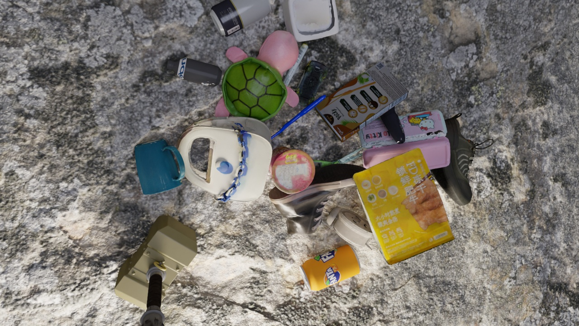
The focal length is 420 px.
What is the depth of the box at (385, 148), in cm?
97.6
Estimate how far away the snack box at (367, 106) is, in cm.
95.2
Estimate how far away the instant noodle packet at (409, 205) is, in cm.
93.5
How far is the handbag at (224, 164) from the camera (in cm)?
88.1
